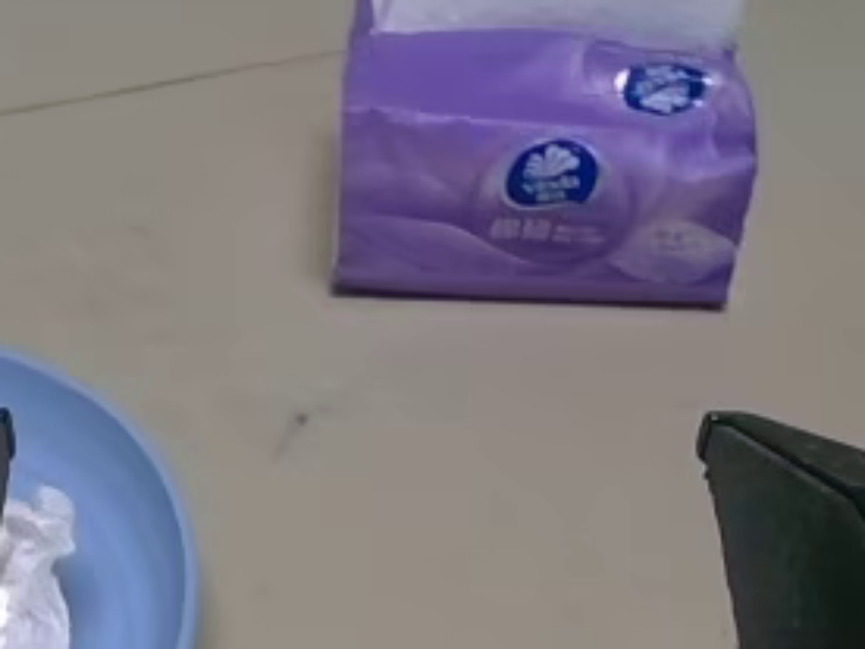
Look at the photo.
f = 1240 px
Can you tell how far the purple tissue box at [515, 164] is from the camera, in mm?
The purple tissue box at [515, 164] sits about 338 mm away.
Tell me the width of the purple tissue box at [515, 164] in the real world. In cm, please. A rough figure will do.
The purple tissue box at [515, 164]: about 8 cm.
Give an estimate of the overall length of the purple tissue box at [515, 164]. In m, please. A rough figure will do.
I make the purple tissue box at [515, 164] about 0.11 m.
